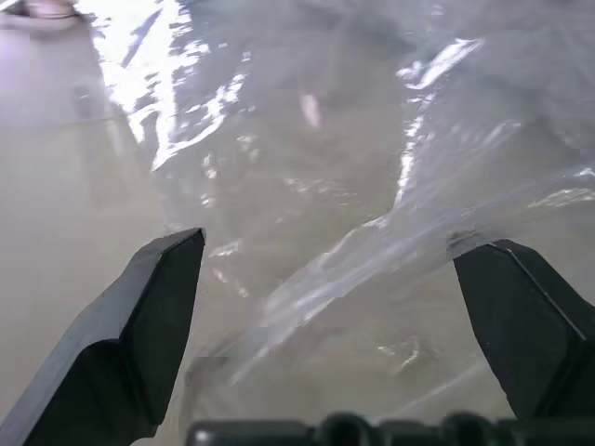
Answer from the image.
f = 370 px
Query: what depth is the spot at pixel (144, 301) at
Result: The spot at pixel (144, 301) sits about 0.065 m away.
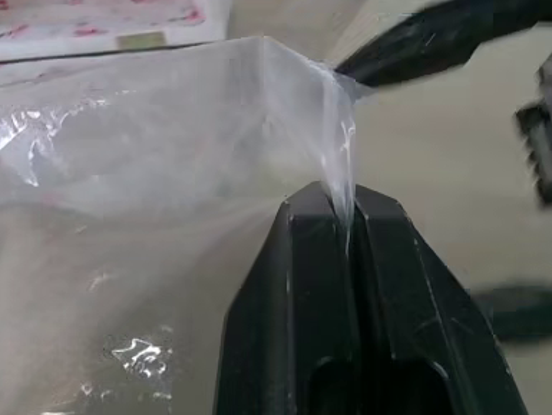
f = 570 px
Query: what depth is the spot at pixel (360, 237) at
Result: The spot at pixel (360, 237) sits about 0.077 m away.
